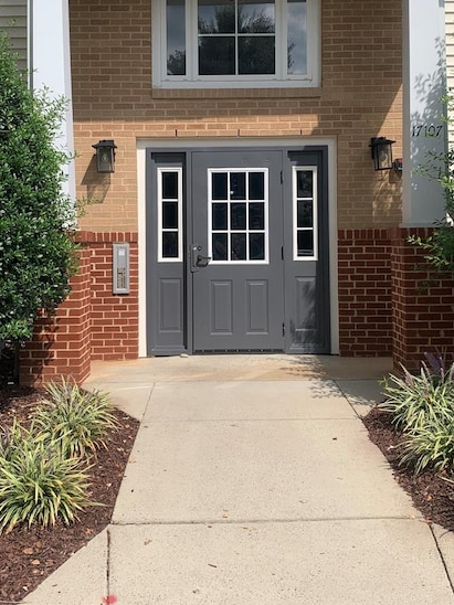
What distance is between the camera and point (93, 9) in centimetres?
709

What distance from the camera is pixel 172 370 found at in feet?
22.4

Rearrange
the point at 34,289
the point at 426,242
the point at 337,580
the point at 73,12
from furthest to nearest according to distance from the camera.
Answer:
the point at 73,12, the point at 426,242, the point at 34,289, the point at 337,580

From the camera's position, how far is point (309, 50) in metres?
7.21

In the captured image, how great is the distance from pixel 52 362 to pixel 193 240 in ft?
7.15

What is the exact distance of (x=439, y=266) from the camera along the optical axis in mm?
5606

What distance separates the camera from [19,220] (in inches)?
186

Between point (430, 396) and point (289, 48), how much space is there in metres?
4.31

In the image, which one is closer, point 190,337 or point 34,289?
point 34,289

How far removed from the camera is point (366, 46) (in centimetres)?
712

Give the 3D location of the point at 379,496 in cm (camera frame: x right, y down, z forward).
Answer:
(91, 115, 410)

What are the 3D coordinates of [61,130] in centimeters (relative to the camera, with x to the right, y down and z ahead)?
(-150, -156, 593)

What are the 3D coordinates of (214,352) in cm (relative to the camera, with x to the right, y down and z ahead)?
(-13, 55, 753)

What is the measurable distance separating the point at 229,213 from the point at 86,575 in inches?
183

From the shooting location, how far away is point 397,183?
23.9ft

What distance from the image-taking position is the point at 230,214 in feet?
24.3

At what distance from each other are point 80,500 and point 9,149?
2.51 m

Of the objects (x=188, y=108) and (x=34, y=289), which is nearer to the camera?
(x=34, y=289)

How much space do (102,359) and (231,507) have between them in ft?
12.4

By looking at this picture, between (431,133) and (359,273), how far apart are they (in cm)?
194

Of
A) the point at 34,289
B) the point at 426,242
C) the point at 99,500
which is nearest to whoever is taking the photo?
the point at 99,500

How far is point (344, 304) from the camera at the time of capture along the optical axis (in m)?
7.36

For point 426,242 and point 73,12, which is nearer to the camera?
point 426,242
